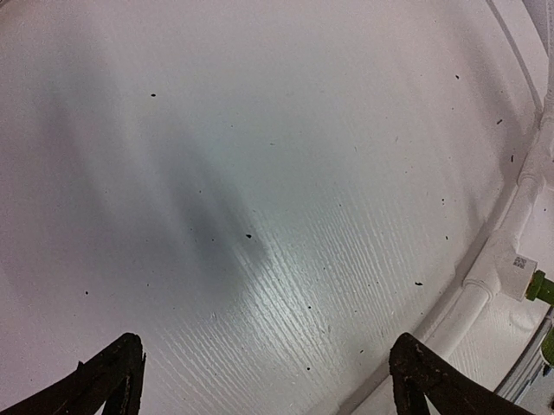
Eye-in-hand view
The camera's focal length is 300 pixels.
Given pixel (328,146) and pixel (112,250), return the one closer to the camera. Pixel (112,250)
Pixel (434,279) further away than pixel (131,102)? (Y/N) Y
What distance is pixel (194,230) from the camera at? 6.2 inches
